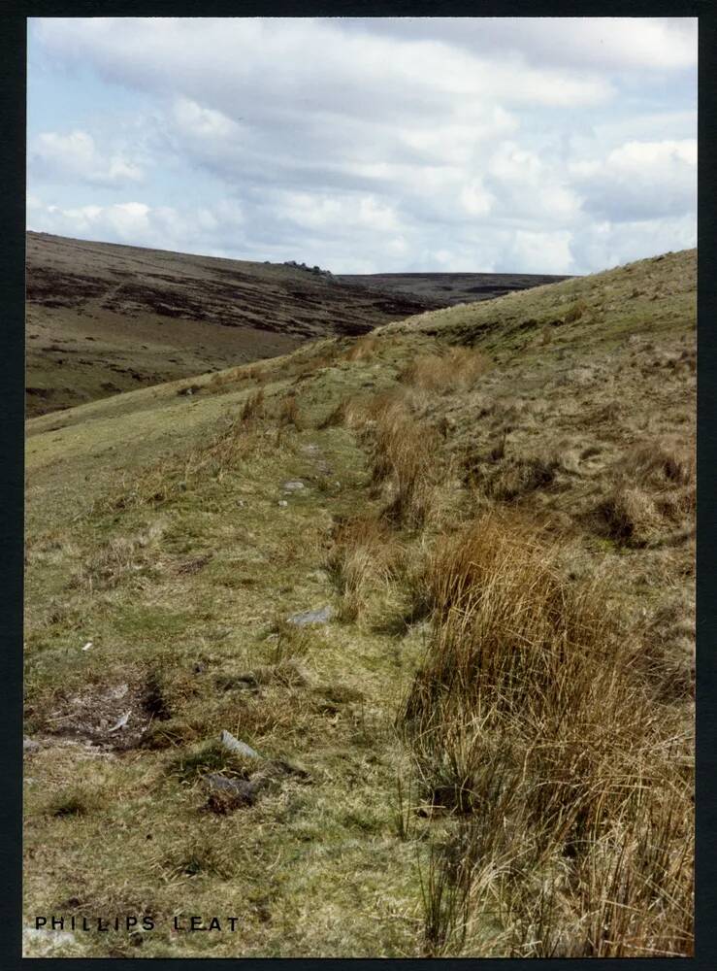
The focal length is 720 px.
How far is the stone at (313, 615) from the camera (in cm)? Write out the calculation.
Opposite edges: (289, 623), (334, 612)
Actual size ≈ 36.5 cm
Size in the image = √((334 - 289)² + (623 - 612)²) = 46 px
Depth = focal length · actual size / size in the image = 720 · 36.5 / 46 = 571.3 cm
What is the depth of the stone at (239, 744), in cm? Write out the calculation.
Opposite edges: (221, 732), (259, 759)
Actual size ≈ 25.3 cm
Size in the image = √((259 - 221)² + (759 - 732)²) = 47 px
Depth = focal length · actual size / size in the image = 720 · 25.3 / 47 = 387.6 cm
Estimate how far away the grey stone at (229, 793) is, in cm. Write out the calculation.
Opposite edges: (205, 791), (260, 791)
Actual size ≈ 27.7 cm
Size in the image = 260 - 205 = 55 px
Depth = focal length · actual size / size in the image = 720 · 27.7 / 55 = 362.6 cm
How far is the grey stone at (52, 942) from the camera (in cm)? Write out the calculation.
Opposite edges: (22, 942), (75, 942)
Actual size ≈ 20.0 cm
Size in the image = 75 - 22 = 53 px
Depth = focal length · actual size / size in the image = 720 · 20.0 / 53 = 271.7 cm
